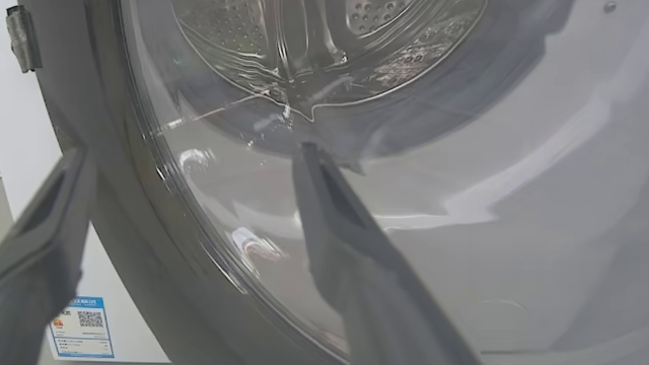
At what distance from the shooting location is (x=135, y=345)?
569 mm

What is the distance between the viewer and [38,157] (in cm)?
40.3

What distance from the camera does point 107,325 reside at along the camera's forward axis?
1.784 ft

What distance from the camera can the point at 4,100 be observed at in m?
0.366

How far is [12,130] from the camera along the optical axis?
0.384 m
